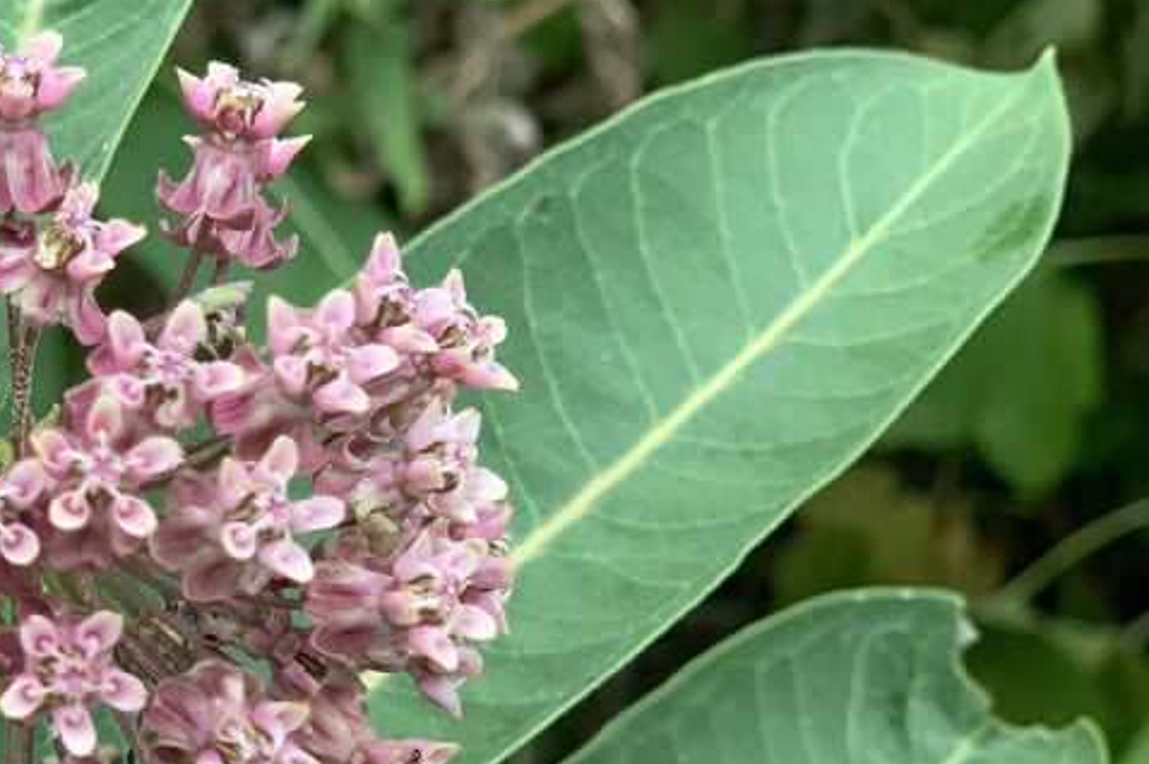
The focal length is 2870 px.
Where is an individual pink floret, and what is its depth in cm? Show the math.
Pixel: (234, 166)
Edge pixels: (227, 255), (234, 68)
Span in the image = √((234 − 227)² + (255 − 68)²) = 187 px
True span ≈ 1.4 cm
Distance from the camera = focal length × true span ÷ span in the image = 2870 × 1.4 ÷ 187 = 21.5 cm
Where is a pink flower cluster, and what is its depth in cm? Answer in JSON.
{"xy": [138, 580], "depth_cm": 21.5}
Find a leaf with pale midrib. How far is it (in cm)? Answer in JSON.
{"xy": [712, 342], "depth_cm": 27.1}
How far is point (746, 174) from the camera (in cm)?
27.6
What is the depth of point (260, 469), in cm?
20.3
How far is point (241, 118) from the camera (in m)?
0.22
